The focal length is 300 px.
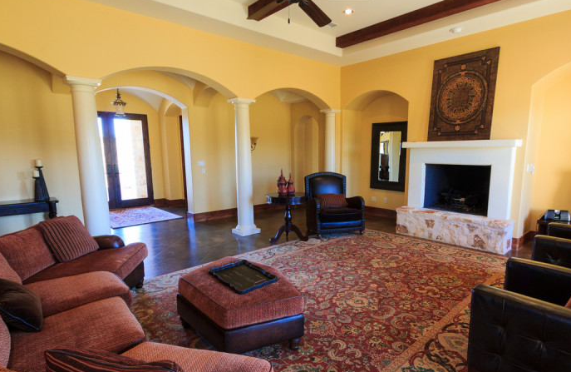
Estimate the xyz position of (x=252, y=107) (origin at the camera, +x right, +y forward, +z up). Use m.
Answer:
(-0.84, 7.90, 2.01)

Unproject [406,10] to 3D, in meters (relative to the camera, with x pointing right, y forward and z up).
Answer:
(1.92, 4.75, 2.77)

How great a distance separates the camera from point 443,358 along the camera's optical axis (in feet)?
7.09

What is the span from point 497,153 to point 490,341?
12.2 feet

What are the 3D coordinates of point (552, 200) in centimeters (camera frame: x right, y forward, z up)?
(457, 491, -24)

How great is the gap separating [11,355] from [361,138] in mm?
7008

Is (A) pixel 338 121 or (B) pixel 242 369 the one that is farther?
(A) pixel 338 121

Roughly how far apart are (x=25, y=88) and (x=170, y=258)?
3556mm

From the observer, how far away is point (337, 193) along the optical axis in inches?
229

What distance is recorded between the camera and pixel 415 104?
5602 mm

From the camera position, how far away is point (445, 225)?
4848 millimetres

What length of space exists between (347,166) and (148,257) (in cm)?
473

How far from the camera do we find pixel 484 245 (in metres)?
4.42

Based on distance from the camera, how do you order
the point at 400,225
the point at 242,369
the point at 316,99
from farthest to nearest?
the point at 316,99 > the point at 400,225 > the point at 242,369

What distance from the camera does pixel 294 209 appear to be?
8.62m

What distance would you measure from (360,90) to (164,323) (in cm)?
570

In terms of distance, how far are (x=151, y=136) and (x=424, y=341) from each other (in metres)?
8.53

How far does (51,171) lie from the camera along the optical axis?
17.3 ft

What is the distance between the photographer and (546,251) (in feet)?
8.97

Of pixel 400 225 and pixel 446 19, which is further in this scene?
pixel 400 225

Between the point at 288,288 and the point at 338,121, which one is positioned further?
the point at 338,121

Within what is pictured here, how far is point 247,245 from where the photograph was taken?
506cm

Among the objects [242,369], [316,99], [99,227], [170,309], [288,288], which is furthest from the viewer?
[316,99]
